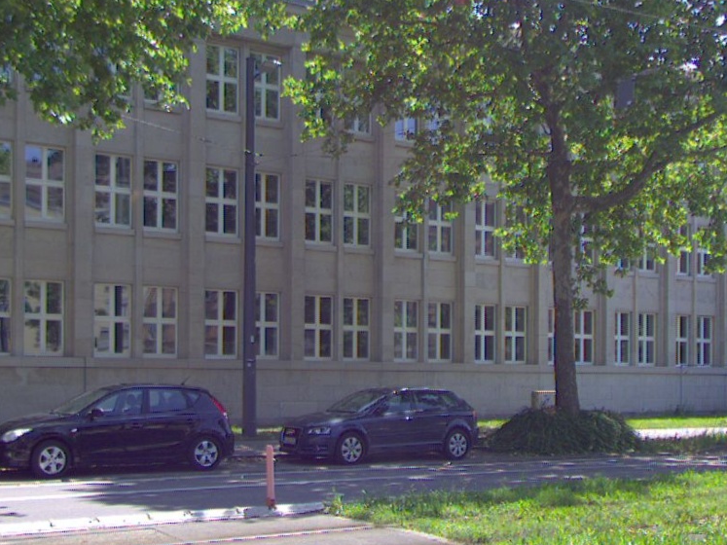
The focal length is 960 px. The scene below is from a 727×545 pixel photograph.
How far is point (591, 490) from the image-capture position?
11.9 meters

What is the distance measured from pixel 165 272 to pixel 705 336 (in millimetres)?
23345

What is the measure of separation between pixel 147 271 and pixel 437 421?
11.5m

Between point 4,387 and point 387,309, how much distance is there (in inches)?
483

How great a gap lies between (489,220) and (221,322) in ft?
32.8

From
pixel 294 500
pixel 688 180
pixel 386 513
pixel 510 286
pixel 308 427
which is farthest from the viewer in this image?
pixel 510 286

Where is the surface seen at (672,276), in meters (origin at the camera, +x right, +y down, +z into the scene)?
(12.17, 0.21, 38.83)

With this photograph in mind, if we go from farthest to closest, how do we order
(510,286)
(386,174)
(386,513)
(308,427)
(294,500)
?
(510,286) > (386,174) > (308,427) > (294,500) > (386,513)

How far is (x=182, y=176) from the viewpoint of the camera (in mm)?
27836

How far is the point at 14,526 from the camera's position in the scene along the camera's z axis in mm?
8900

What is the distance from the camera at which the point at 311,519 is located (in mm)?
9752

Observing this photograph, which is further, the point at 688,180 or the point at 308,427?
the point at 688,180

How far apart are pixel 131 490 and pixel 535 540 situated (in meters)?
6.34

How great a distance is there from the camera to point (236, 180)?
94.8 feet

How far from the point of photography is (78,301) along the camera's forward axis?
25.6 metres

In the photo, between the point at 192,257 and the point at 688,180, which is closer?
the point at 688,180

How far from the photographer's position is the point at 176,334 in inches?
1078

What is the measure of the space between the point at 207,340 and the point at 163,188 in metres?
4.94

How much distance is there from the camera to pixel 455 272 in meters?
32.8

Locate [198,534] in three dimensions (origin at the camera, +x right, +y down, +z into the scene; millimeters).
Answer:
(-1507, 2281, 8463)

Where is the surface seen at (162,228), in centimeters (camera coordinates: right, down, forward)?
(-579, -121, 2746)

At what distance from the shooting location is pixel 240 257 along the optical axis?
28.7 metres

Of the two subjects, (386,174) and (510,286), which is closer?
(386,174)
